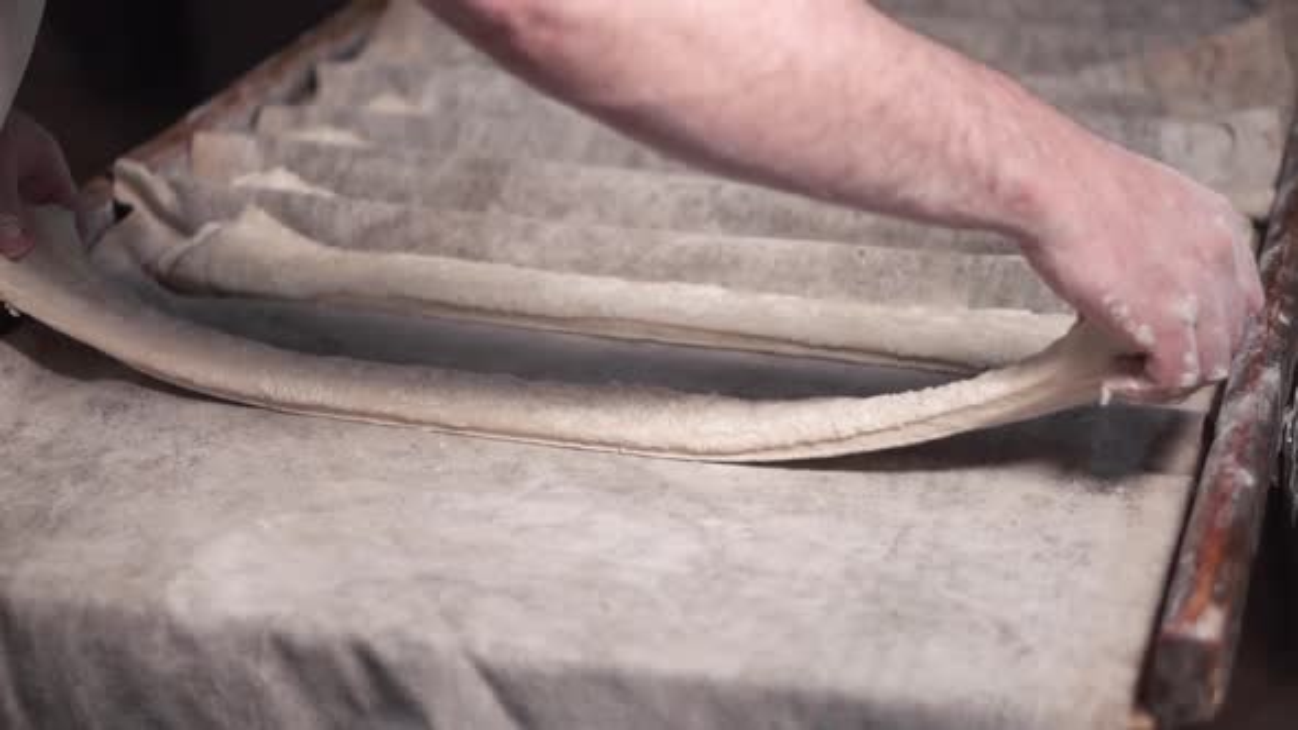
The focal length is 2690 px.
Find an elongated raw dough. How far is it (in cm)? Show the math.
Location: (566, 295)
Edge pixels: (124, 242), (1061, 335)
Size in the image = √((1061 - 124)² + (335 - 242)²) = 942 px
Actual size ≈ 50.0 cm
Distance = focal length · actual size / size in the image = 2690 · 50.0 / 942 = 142.8 cm
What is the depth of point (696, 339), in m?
1.41
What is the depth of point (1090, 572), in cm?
120.6
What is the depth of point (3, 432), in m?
1.36
